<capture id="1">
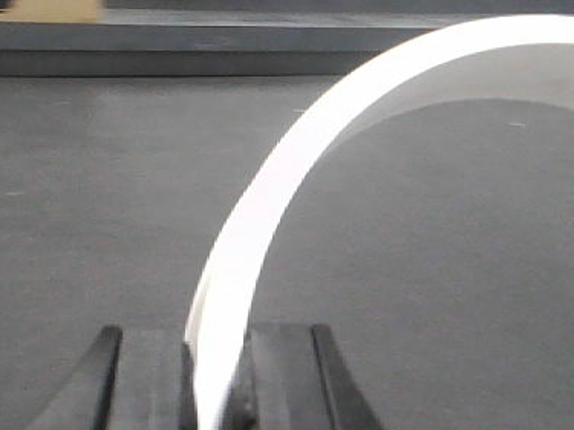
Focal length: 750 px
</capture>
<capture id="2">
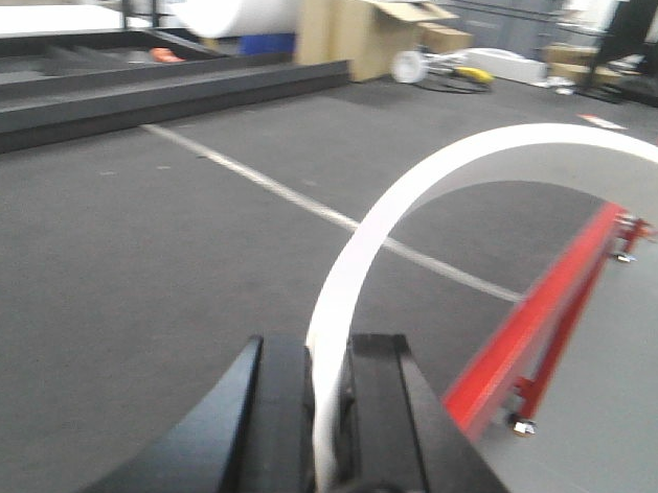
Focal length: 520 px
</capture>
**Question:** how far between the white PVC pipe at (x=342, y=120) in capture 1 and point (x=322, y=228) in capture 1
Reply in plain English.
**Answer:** roughly 21.2 inches

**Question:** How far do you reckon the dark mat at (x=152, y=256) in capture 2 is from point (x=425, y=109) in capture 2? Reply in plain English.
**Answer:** It comes to 41.2 inches.

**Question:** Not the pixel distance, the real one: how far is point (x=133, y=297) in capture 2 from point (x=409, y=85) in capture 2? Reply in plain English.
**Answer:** Close to 54.6 inches.

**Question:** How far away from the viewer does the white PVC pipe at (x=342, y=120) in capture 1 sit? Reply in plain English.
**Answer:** 7.5 inches or so.

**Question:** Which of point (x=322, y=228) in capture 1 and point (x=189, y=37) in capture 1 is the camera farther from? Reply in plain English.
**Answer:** Farther: point (x=189, y=37) in capture 1

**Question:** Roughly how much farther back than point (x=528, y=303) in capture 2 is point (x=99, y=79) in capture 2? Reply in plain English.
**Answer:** By about 25.2 inches.

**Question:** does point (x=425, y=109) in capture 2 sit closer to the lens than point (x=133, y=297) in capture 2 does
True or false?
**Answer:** False

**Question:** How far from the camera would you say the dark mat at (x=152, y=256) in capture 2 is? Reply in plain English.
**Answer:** The camera is 28.0 inches from the dark mat at (x=152, y=256) in capture 2.

